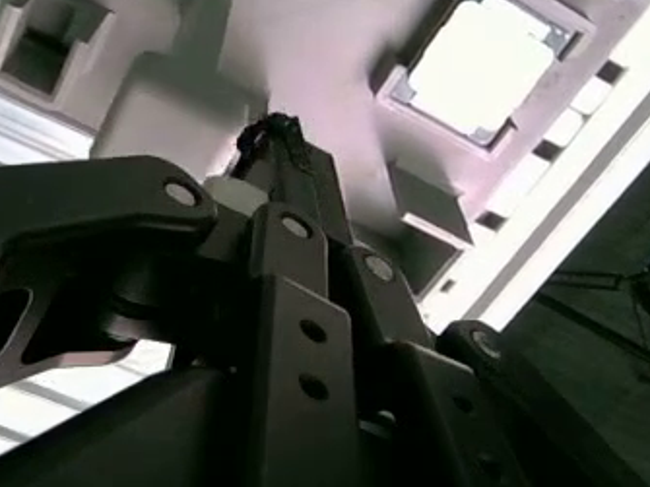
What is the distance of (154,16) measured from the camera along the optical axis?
0.29 meters

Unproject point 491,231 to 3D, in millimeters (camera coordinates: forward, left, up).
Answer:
(364, -75, 6)

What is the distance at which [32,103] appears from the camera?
0.31 meters

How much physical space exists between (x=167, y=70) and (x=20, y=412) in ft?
1.01

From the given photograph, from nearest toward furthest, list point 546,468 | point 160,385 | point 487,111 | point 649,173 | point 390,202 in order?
point 160,385 < point 546,468 < point 487,111 < point 390,202 < point 649,173

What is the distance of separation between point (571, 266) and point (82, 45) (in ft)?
4.21

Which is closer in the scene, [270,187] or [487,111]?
[270,187]

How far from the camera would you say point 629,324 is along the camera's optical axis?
145.9cm

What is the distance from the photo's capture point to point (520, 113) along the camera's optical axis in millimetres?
323

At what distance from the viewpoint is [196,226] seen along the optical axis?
110 mm

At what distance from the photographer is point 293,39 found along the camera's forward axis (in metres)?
0.30

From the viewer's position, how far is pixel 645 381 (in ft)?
5.16

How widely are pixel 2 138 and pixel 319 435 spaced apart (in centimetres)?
28.6

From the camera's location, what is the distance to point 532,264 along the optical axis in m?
0.38

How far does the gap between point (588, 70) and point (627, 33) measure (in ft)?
0.07

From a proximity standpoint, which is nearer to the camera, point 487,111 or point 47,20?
point 47,20

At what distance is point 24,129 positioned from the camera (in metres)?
0.32

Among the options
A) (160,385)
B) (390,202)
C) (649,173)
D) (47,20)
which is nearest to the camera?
(160,385)

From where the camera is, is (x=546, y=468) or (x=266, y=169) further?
(x=266, y=169)

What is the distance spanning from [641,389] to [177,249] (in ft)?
5.39

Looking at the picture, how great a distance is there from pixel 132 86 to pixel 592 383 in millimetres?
1554

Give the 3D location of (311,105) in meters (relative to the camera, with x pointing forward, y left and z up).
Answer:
(0.315, 0.006, 0.056)

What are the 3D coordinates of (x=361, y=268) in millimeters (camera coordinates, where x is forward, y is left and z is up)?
(126, -6, -4)
